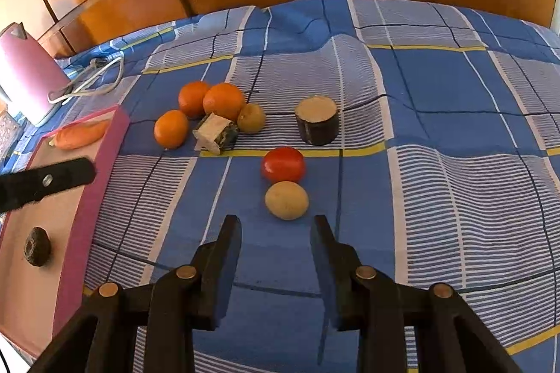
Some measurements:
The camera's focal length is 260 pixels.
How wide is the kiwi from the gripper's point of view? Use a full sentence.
From the image, the width of the kiwi is estimated at 2.5cm.
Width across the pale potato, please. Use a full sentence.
The true width of the pale potato is 3.0cm.
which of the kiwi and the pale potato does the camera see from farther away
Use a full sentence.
For the kiwi versus the pale potato, the deeper object is the kiwi.
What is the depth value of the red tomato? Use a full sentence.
The distance from the camera to the red tomato is 18.3cm.
